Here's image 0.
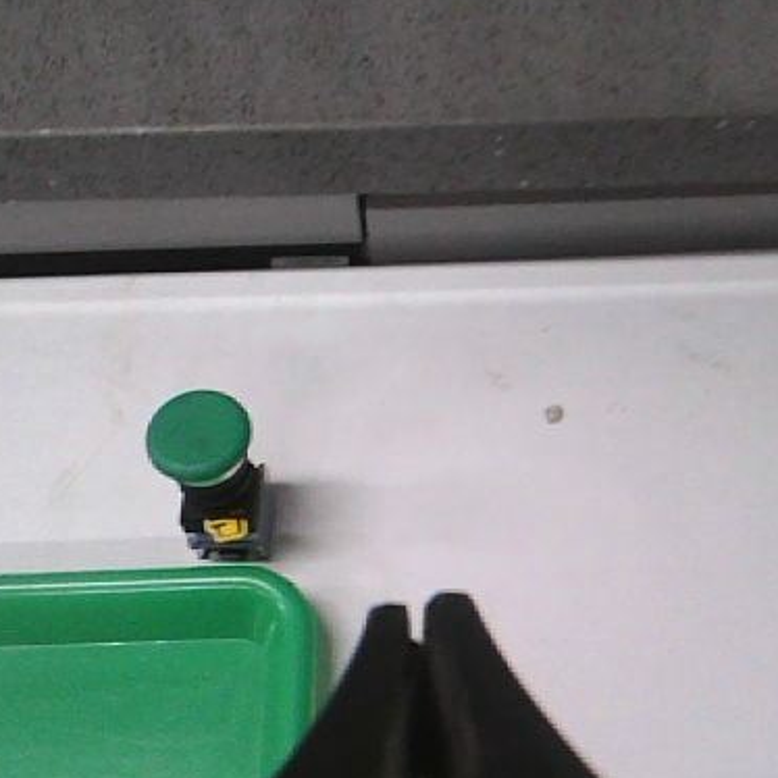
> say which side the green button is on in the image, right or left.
left
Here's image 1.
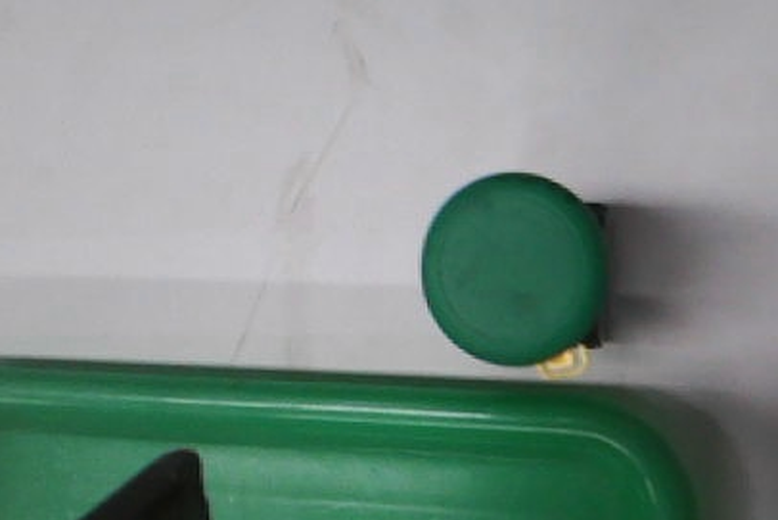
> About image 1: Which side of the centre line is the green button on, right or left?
right
